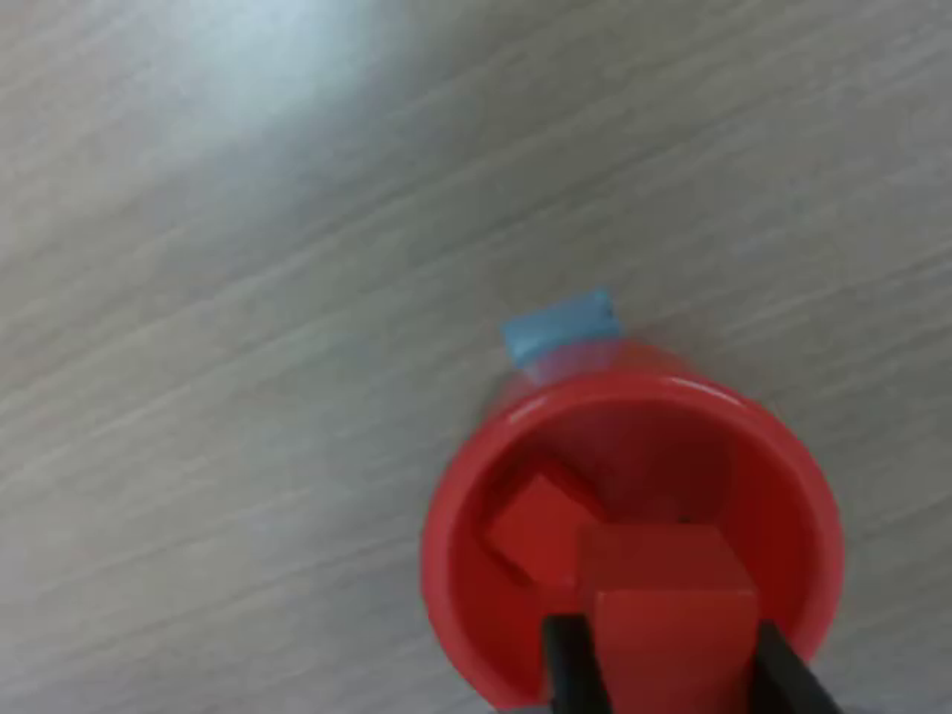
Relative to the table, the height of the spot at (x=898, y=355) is 0.000 m.
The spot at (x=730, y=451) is 0.015 m above the table.
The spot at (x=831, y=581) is 0.075 m above the table.
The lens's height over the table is 0.267 m.
